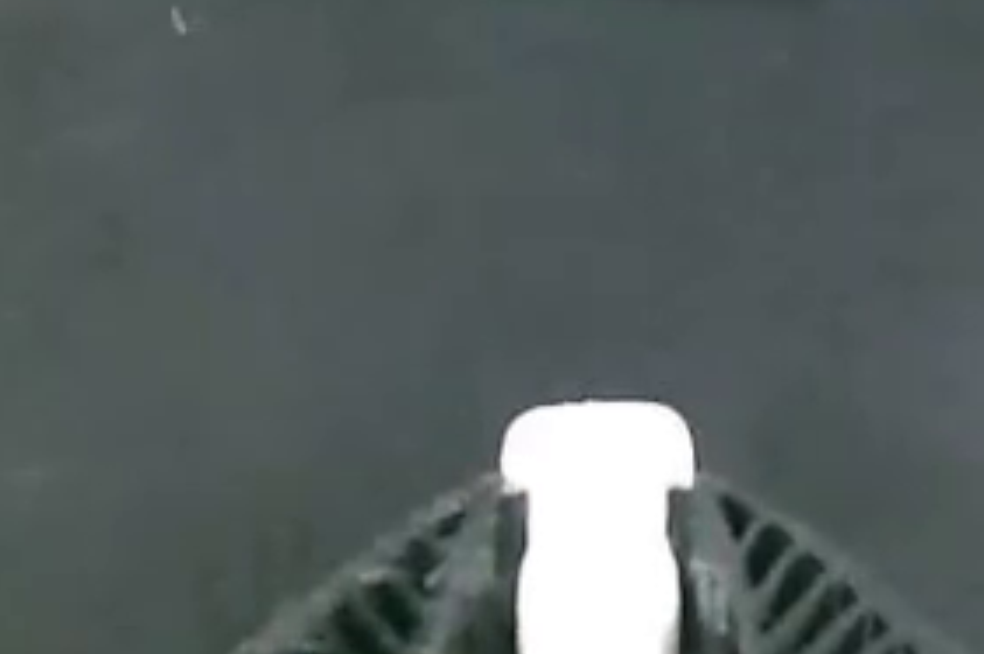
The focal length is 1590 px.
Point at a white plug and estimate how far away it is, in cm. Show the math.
Location: (600, 470)
Endpoints: (516, 626), (677, 626)
Apparent span = 677 - 516 = 161 px
Physical span ≈ 1.2 cm
Depth = focal length · physical span / apparent span = 1590 · 1.2 / 161 = 11.9 cm
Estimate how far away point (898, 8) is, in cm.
18.9
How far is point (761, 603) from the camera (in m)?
0.115
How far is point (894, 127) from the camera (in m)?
0.191
